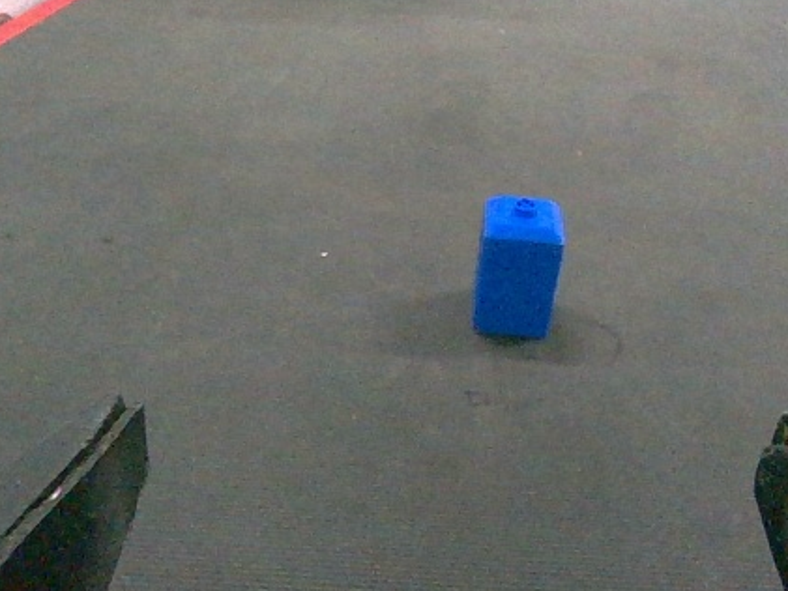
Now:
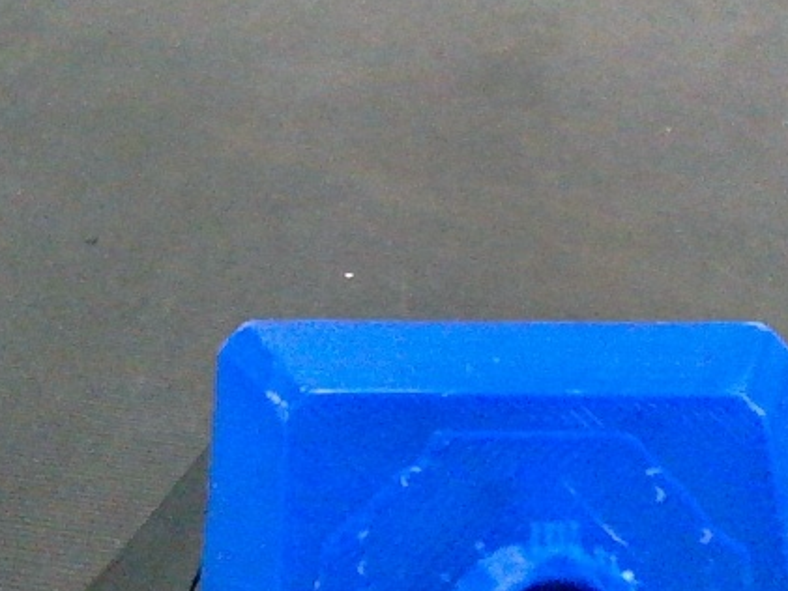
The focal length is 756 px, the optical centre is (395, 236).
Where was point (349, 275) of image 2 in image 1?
[324, 254]
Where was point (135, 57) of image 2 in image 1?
[131, 120]
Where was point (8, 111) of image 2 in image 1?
[26, 159]
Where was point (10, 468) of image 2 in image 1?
[56, 384]
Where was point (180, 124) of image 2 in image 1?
[174, 163]
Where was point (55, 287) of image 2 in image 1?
[80, 270]
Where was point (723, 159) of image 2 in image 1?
[624, 172]
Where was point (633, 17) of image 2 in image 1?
[547, 83]
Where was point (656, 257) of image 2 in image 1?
[572, 234]
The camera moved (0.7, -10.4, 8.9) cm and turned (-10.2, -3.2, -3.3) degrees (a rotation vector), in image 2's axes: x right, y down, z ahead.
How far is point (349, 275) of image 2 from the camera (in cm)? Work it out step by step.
Match in image 1: (324, 254)
Lens distortion: small
Without the rotation = (324, 254) rotated by (10.2, 3.2, 3.3) degrees = (369, 116)
Shift in y = 116 − 275 = -159 px
Pixels from centre = 116 − 236 = -120 px
Depth = (focal length × move down − pixels from centre × move ahead) / shift = (756 × (-10.4) − (-120) × 8.9) / (-159) = (-7862.4 − (-1068)) / (-159) = -6794.4 / (-159) = 42.7 cm
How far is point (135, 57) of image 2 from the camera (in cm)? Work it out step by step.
Match in image 1: (131, 120)
Lens distortion: small
Without the rotation = (131, 120) rotated by (10.2, 3.2, 3.3) degrees = (178, -34)
Shift in y = -34 − 57 = -91 px
Pixels from centre = -34 − 236 = -270 px
Depth = (focal length × move down − pixels from centre × move ahead) / shift = (756 × (-10.4) − (-270) × 8.9) / (-91) = (-7862.4 − (-2403)) / (-91) = -5459.4 / (-91) = 60.0 cm
